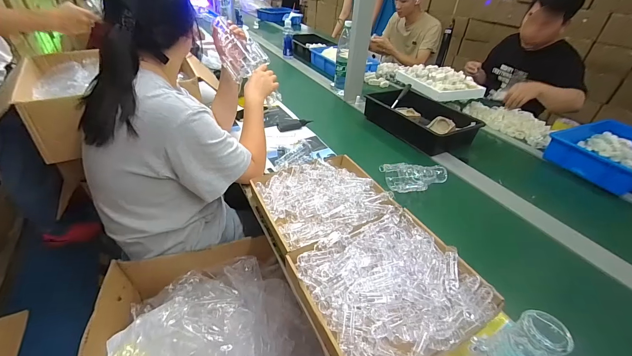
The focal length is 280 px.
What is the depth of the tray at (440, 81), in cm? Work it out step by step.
Endpoints: (395, 78), (485, 89)
Physical size ~ 42.9 cm
Size in pixels = sqrt((485 - 395)**2 + (89 - 78)**2) = 91 px
Depth = focal length * physical size / size in pixels = 280 * 42.9 / 91 = 132.0 cm
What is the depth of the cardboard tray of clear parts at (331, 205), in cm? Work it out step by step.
Endpoints: (282, 243), (386, 192)
Physical size ~ 29.9 cm
Size in pixels = sqrt((386 - 282)**2 + (243 - 192)**2) = 116 px
Depth = focal length * physical size / size in pixels = 280 * 29.9 / 116 = 72.2 cm
